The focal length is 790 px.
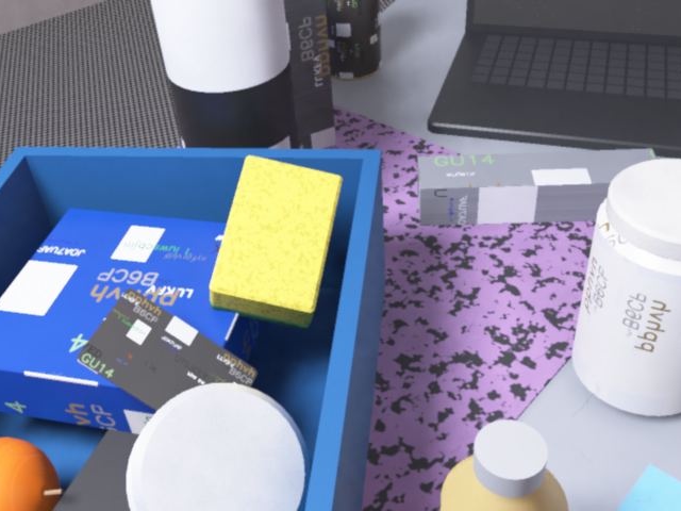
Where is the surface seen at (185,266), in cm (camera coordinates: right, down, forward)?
(-9.8, 0.7, 49.8)

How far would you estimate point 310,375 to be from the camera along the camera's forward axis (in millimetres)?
535

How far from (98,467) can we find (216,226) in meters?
0.172

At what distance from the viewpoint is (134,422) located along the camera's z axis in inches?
17.58

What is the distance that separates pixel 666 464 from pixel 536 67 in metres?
0.482

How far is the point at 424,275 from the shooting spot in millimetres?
610

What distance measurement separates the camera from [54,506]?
1.391ft

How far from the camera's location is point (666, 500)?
408mm

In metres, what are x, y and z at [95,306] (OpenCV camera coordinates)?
(-0.148, 0.031, 0.476)

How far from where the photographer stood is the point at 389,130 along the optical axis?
0.774 metres

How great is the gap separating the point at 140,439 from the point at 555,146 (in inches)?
20.10

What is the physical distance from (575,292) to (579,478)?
0.525 ft

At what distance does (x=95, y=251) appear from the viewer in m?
0.515

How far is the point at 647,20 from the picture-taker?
33.49 inches

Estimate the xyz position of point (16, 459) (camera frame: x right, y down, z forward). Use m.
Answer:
(-0.169, 0.106, 0.411)

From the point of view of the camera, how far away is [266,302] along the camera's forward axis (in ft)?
1.453

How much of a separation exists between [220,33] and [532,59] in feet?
1.476

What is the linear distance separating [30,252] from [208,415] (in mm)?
258
